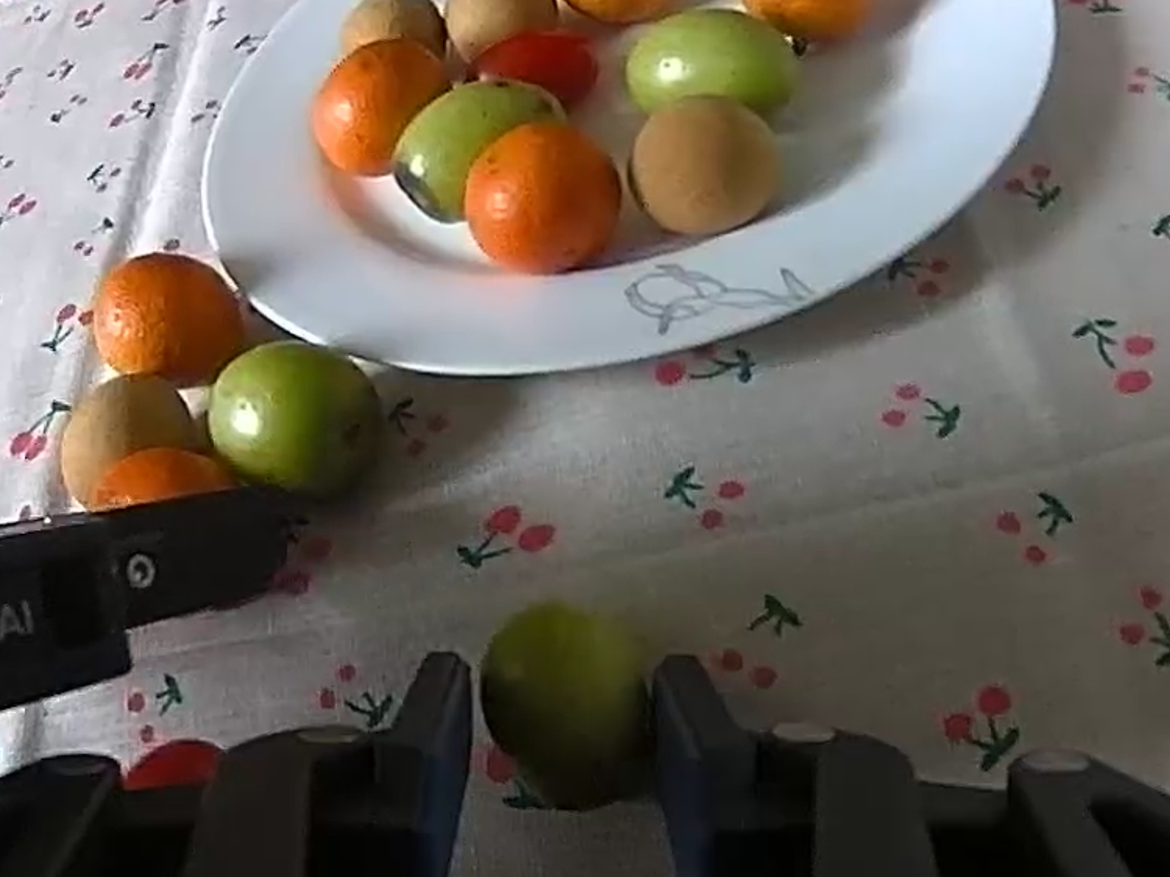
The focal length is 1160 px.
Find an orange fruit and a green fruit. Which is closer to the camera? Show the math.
Orange fruit: at (543, 188), depth ≈ 21.2 cm
Green fruit: at (560, 673), depth ≈ 13.5 cm
Comparison: 13.5 < 21.2
Closer: green fruit
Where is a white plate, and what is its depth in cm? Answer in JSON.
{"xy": [897, 124], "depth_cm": 22.2}
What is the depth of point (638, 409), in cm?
20.7
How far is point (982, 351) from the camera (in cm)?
19.3
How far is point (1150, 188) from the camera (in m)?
0.204
